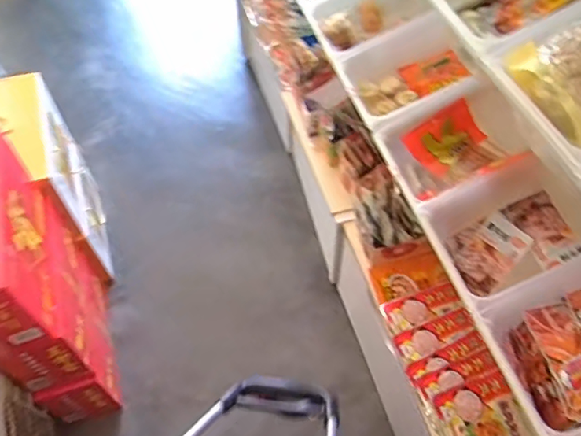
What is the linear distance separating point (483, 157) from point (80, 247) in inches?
37.25

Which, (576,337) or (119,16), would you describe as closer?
(576,337)

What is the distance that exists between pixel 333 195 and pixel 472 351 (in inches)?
18.73

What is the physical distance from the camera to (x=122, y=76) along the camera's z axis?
1894mm

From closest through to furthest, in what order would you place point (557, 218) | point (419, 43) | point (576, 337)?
point (576, 337)
point (557, 218)
point (419, 43)

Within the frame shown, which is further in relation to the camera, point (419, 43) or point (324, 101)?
point (324, 101)

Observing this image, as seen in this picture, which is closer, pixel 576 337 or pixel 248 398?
pixel 576 337

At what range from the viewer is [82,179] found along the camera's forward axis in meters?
1.430

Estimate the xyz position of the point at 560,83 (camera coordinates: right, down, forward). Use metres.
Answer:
(0.283, -0.142, 0.503)

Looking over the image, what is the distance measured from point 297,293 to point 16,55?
1.479 metres

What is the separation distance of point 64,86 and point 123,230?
0.760m

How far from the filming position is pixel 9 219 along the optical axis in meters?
0.865

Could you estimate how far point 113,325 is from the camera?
4.632 ft

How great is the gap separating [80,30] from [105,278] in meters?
1.255

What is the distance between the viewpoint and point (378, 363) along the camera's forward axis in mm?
1208

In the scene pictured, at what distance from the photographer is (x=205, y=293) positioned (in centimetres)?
144.8

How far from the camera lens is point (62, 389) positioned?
1.093m

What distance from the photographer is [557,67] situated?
506 millimetres

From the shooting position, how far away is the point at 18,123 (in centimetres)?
119.4

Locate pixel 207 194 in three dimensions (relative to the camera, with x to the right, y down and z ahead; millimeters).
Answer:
(-251, -72, 1579)

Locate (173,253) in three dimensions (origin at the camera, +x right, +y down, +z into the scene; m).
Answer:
(-0.332, 0.102, 1.493)

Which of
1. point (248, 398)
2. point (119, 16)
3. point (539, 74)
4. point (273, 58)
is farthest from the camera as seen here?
point (119, 16)

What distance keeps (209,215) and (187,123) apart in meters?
0.384
